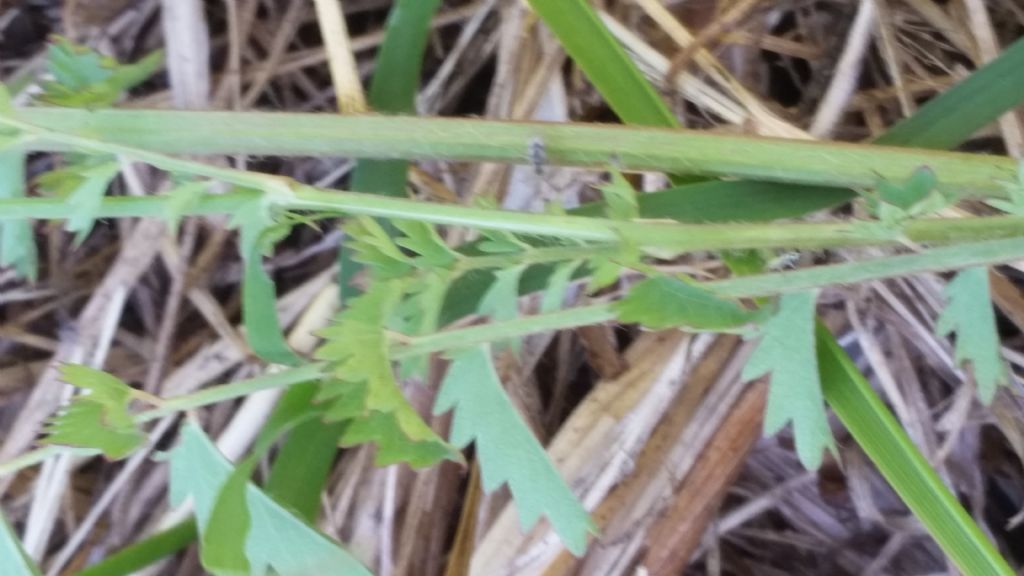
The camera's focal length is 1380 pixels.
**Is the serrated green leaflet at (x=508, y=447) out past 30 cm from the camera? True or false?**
false

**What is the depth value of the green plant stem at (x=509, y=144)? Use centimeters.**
15.7

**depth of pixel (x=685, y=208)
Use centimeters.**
16.4

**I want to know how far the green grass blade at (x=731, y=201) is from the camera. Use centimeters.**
16.2

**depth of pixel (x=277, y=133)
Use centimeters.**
16.0

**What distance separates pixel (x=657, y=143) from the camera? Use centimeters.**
15.8

